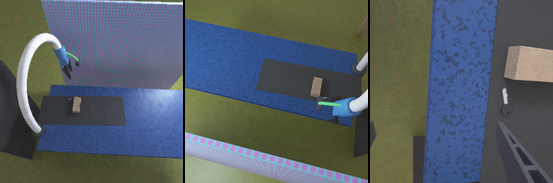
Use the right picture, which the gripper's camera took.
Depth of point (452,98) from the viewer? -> Point (452,98) sits about 25.6 centimetres away.
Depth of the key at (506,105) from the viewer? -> The key at (506,105) sits about 28.4 centimetres away.
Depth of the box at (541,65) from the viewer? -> The box at (541,65) sits about 25.1 centimetres away.
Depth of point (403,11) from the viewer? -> Point (403,11) sits about 81.7 centimetres away.
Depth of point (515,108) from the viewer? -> Point (515,108) sits about 29.5 centimetres away.
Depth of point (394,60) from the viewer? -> Point (394,60) sits about 85.7 centimetres away.
